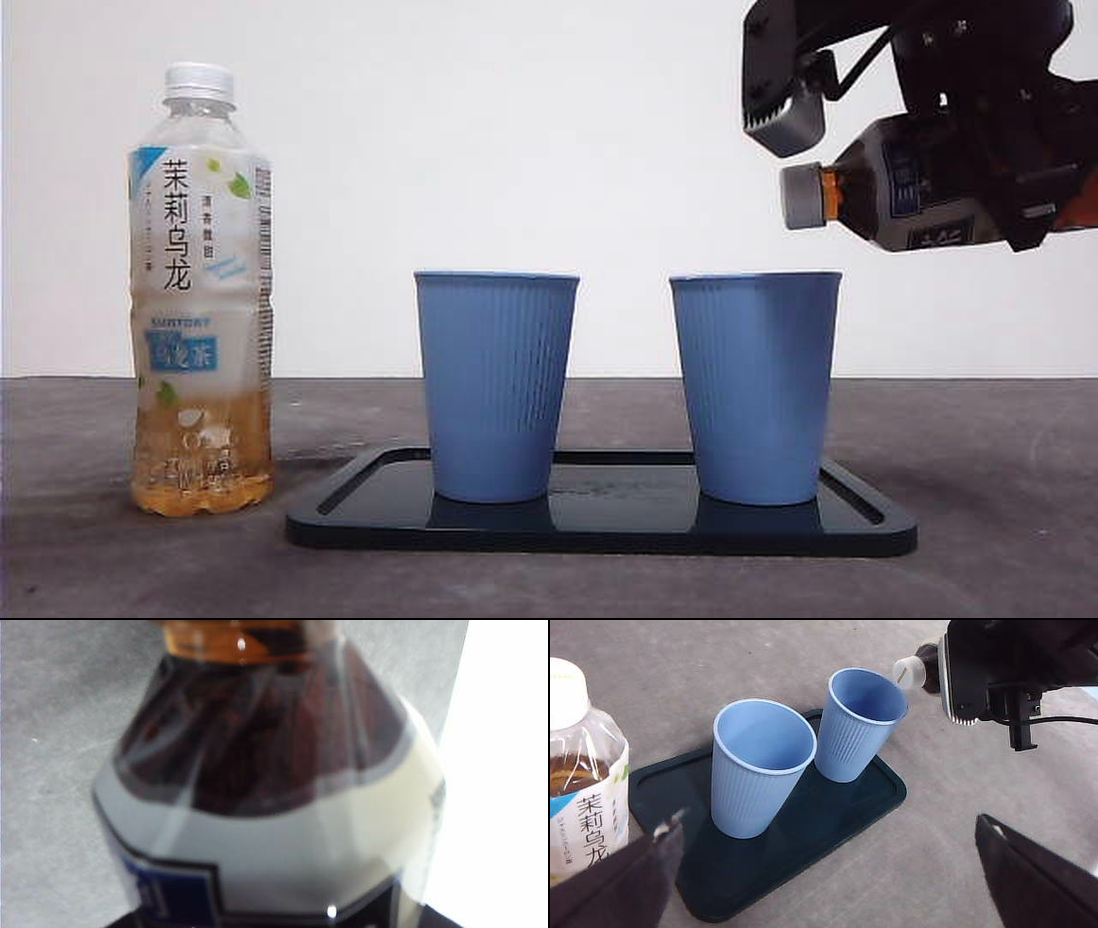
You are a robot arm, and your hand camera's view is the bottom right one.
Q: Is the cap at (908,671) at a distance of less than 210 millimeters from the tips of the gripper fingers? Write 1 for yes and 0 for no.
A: 0
